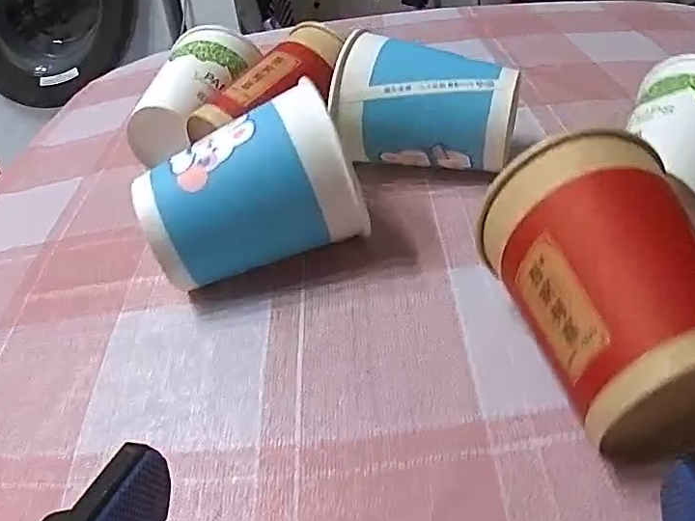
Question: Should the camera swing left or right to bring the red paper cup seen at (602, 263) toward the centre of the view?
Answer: right

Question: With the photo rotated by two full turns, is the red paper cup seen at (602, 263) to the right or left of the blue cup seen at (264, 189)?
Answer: right

